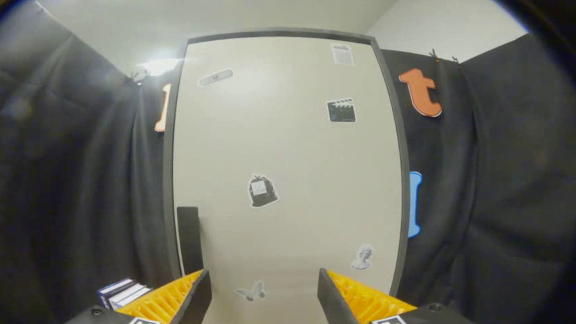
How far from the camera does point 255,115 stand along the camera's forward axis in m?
0.31

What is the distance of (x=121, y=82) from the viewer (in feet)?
2.89

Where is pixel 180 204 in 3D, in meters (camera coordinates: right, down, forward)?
(-0.157, 0.068, 0.289)

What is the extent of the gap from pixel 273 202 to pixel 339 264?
5.82 inches

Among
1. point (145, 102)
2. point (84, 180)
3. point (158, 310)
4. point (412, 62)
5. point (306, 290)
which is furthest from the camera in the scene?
point (145, 102)

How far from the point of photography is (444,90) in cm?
79.5

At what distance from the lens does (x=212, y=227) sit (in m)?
0.28

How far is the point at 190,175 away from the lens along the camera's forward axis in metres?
0.30

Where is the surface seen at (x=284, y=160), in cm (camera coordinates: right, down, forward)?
(-0.5, -0.2, 30.6)

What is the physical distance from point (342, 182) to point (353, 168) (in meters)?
0.03

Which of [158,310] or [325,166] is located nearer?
[158,310]

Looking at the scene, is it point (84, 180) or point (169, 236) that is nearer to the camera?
point (169, 236)

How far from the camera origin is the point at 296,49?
13.49 inches

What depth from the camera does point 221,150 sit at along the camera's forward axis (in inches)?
11.95

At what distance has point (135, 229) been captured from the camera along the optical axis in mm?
832

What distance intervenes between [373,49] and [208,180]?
40.7 cm

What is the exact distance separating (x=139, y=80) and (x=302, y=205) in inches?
53.78

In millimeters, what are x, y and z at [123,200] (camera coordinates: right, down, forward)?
(-788, 188, 823)

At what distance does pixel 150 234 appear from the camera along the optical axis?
83.1 cm

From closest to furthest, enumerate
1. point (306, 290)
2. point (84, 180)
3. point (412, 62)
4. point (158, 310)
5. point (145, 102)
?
point (158, 310) < point (306, 290) < point (84, 180) < point (412, 62) < point (145, 102)

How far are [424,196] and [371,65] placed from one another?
2.271ft

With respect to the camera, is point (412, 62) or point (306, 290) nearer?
point (306, 290)

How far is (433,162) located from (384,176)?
0.66 meters
